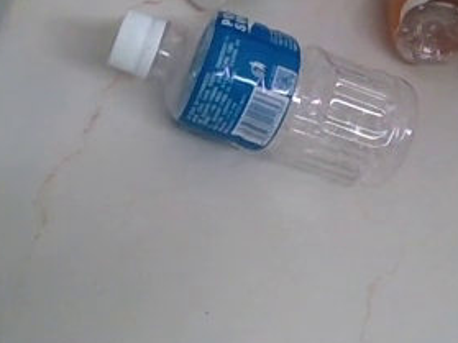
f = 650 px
(1) If the centre marker had to be moved to sit on the white cap at (138, 38), should the marker go left or right?
Solution: Left.
(2) A tray lid slides in from the camera's right side. Which is hidden last: the white cap at (138, 38) or the small orange bottle at (430, 13)?
Solution: The white cap.
